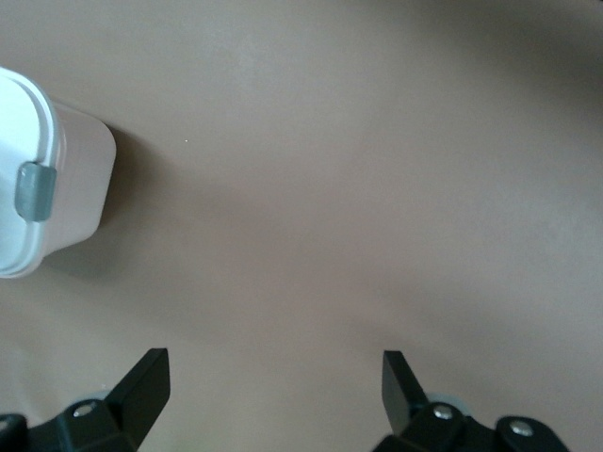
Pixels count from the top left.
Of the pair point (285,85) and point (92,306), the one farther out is point (92,306).
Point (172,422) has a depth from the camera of 614 mm.
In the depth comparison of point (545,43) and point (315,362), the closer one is point (545,43).
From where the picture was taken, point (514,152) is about 465 mm away.
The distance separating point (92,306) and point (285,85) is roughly 472 mm.
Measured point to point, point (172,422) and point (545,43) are 779 mm apart.
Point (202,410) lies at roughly 601 mm from the camera.
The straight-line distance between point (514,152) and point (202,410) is 610 mm.
